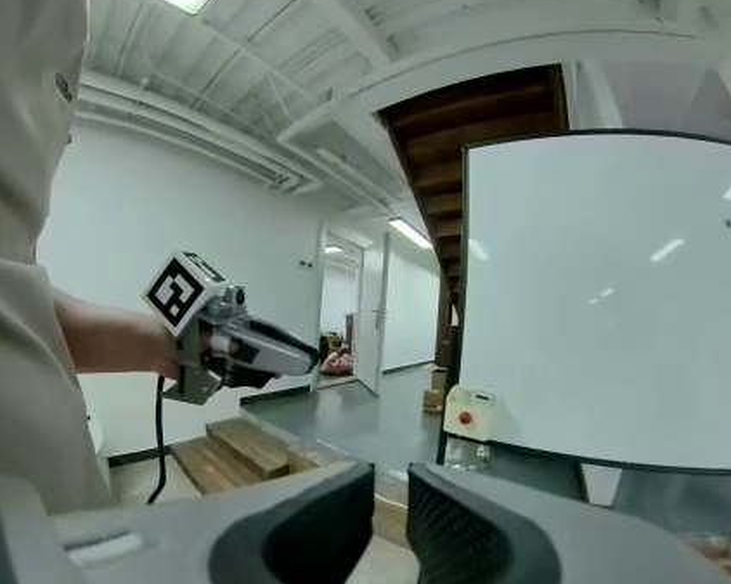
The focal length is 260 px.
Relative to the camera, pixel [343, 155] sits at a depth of 241.1 cm.
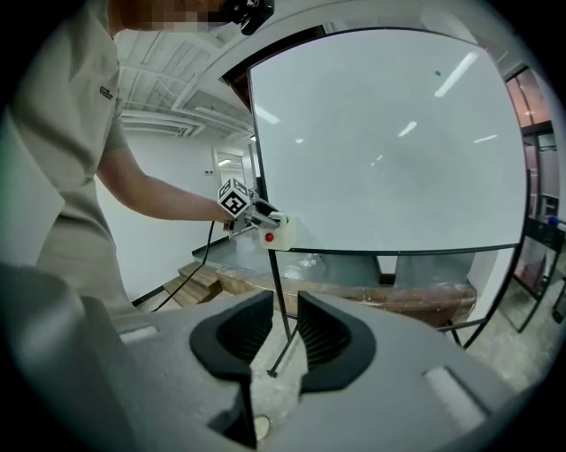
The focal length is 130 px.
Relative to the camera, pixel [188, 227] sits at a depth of 206.9 cm.
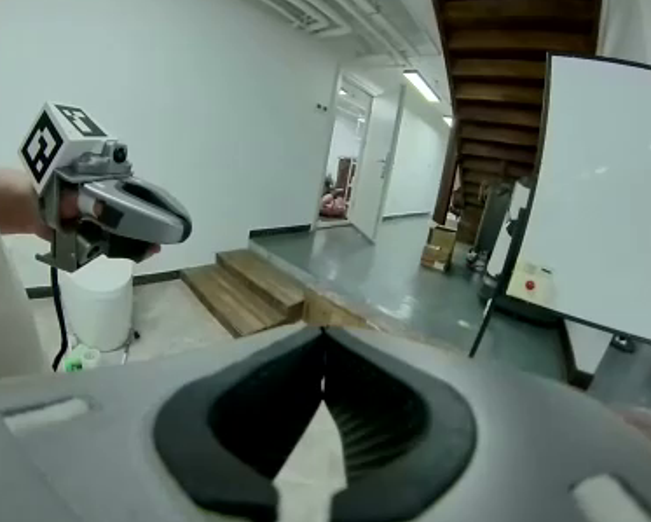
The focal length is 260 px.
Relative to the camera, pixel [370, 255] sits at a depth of 282.5 cm.
